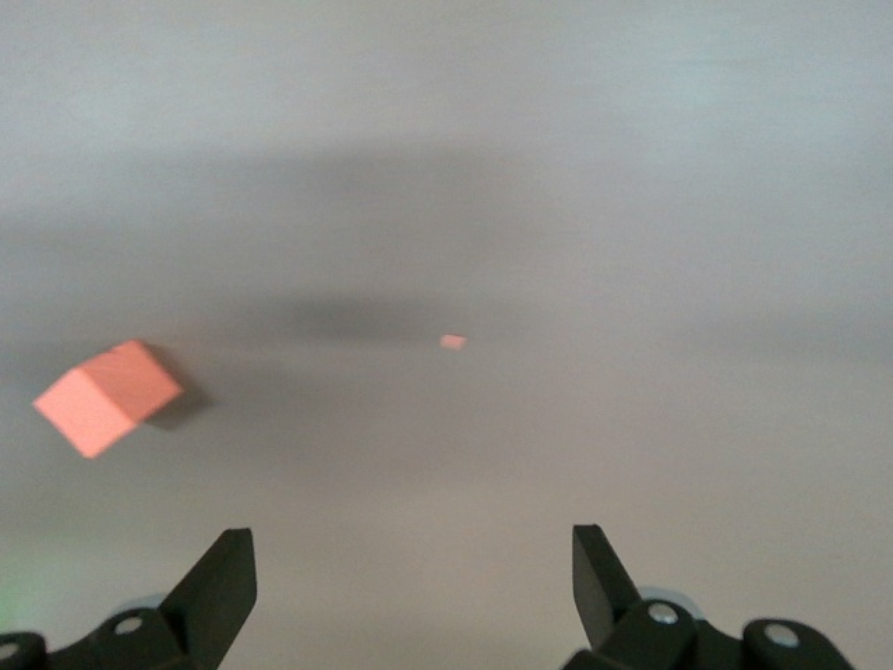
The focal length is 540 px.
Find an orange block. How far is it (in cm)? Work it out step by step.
Pixel: (108, 397)
Edge pixels: (85, 362), (133, 429)
Span in the image = sqrt((133 - 85)^2 + (429 - 362)^2) = 82 px
Actual span ≈ 6.3 cm
Depth = focal length * actual span / span in the image = 540 * 6.3 / 82 = 41.5 cm
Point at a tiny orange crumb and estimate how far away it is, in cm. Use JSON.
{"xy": [452, 342], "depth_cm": 41.4}
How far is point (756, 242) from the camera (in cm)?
35.8
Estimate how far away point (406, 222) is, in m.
0.39
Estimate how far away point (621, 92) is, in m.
0.34
